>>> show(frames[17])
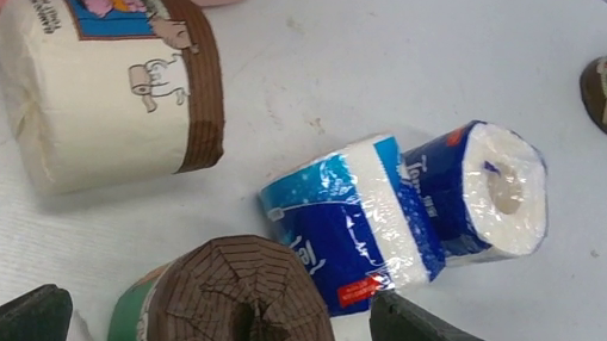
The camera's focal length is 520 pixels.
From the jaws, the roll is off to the left as seen in the photo.
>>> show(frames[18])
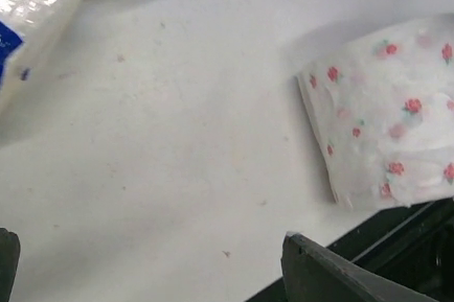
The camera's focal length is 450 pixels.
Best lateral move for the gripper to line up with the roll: right.
